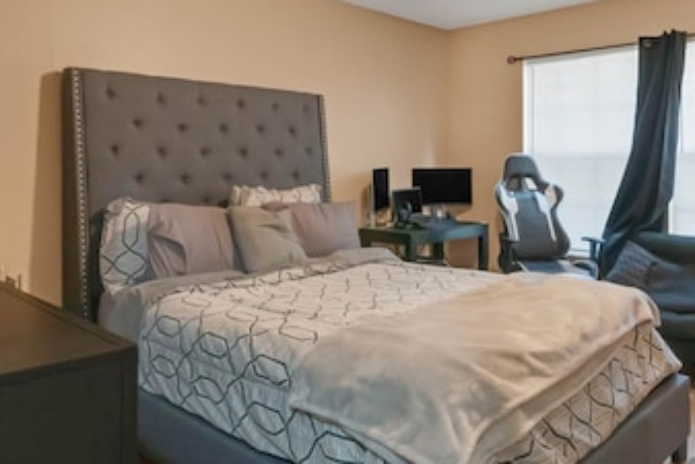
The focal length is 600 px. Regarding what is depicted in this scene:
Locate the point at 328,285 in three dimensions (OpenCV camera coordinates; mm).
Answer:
(-80, 228, 2756)

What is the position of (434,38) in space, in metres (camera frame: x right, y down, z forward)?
(0.77, -1.73, 5.09)

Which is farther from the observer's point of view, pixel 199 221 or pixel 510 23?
pixel 510 23

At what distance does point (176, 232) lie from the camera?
2.92 metres

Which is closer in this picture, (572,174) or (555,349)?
(555,349)

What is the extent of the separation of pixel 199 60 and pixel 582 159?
2.90 m

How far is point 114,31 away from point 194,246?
1.30 m

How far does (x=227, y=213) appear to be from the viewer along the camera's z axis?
3197 millimetres

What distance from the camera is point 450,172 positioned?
191 inches

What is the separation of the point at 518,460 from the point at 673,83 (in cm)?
317

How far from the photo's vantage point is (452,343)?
1.74 meters

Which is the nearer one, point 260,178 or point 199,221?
point 199,221

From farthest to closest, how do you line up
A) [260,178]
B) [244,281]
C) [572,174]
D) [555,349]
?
[572,174]
[260,178]
[244,281]
[555,349]

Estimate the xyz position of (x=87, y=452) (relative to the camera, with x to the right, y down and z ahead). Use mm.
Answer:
(-370, 309, 914)

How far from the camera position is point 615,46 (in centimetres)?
412

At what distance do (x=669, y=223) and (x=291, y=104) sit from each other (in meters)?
2.70

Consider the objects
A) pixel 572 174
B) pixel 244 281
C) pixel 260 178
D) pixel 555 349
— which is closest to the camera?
pixel 555 349

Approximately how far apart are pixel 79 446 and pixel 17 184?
8.06ft

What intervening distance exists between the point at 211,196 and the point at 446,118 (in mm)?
2571

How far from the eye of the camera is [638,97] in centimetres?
398

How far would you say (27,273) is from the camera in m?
3.06

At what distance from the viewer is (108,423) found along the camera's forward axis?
936mm

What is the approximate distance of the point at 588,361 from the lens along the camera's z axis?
199 centimetres
